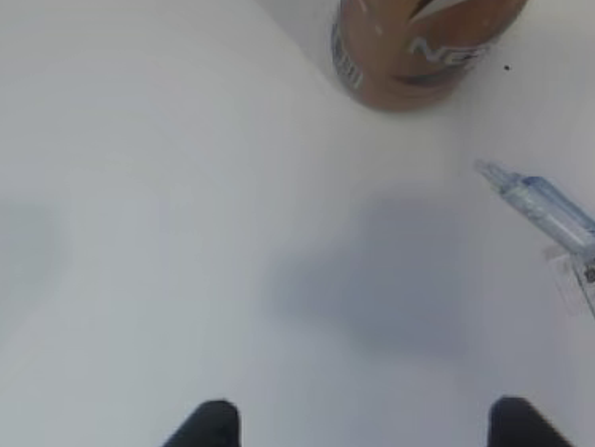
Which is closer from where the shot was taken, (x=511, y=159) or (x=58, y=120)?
(x=58, y=120)

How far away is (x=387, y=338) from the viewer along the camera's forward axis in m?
0.303

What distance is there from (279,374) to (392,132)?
0.109 meters

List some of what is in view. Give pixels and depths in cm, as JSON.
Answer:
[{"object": "coffee", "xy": [439, 7], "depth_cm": 24.4}]

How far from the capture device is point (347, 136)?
32.0cm

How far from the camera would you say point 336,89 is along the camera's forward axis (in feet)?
1.064

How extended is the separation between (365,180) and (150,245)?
88 millimetres

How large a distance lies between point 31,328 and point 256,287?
8.1cm

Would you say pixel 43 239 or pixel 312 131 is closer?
pixel 43 239

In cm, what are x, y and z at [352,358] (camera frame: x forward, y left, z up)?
(29.9, -2.1, -5.2)

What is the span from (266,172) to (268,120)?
0.022 metres

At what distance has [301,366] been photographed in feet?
0.970

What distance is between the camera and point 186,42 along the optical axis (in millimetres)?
319

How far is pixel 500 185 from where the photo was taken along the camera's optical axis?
325mm

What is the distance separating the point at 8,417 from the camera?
27.7 cm

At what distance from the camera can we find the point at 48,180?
11.73 inches

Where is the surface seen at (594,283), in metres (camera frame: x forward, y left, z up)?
(0.314, -0.122, -0.025)
